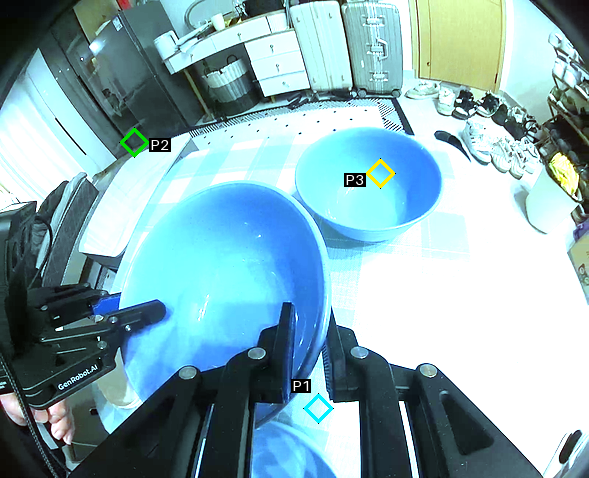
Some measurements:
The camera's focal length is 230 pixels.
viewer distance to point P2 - 172 centimeters
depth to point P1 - 21 centimeters
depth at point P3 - 29 centimeters
